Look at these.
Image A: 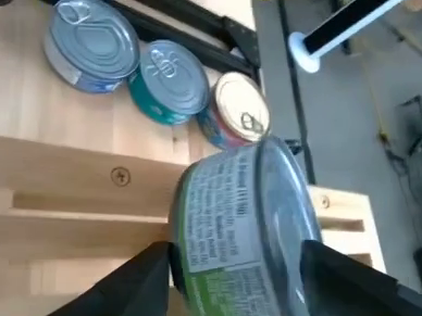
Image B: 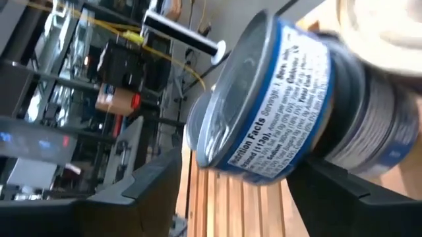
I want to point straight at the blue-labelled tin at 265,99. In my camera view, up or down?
up
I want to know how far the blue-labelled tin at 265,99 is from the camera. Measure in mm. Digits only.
79
